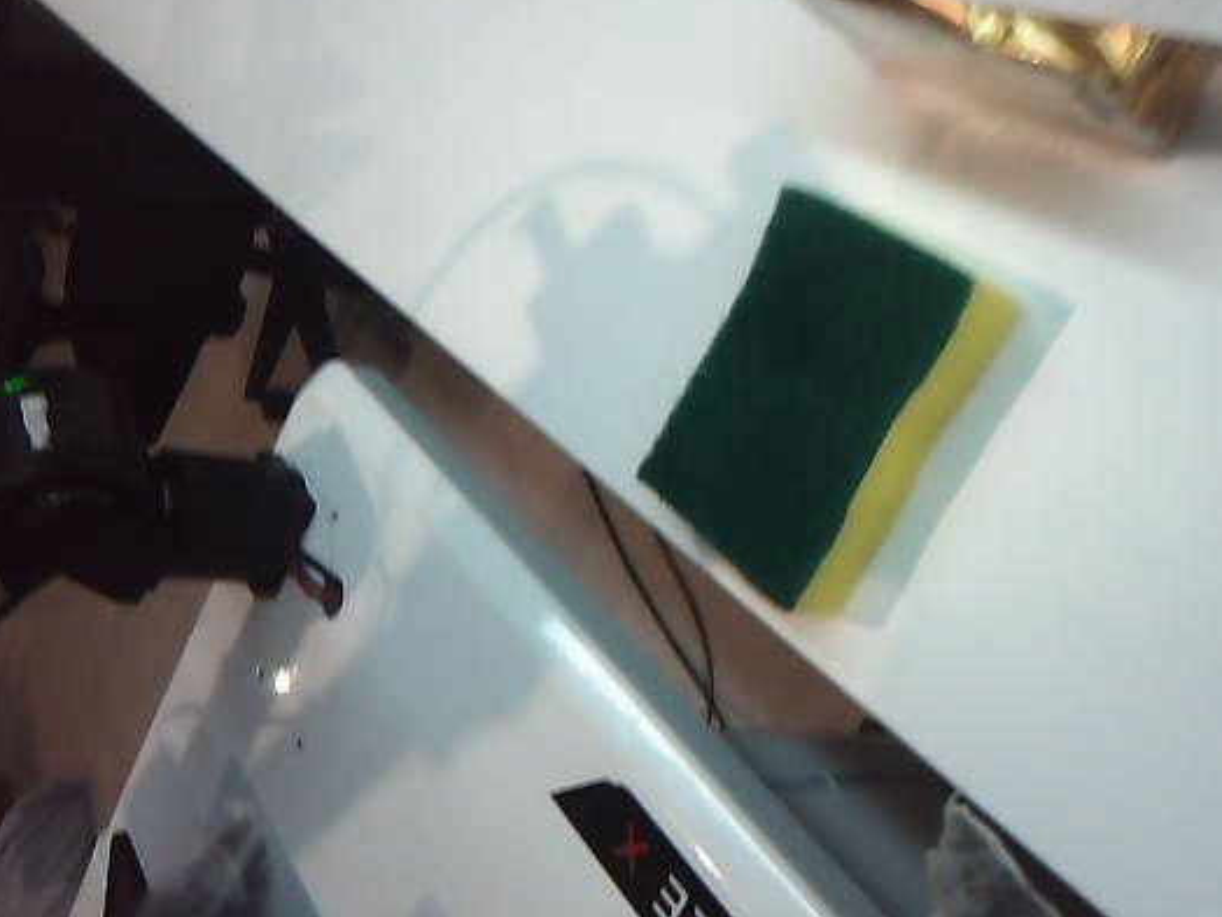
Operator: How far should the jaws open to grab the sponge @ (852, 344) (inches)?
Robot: Around 2.8 in.
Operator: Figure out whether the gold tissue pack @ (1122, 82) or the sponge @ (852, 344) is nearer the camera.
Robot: The gold tissue pack.
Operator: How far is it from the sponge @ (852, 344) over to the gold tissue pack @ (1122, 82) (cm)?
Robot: Around 9.1 cm.
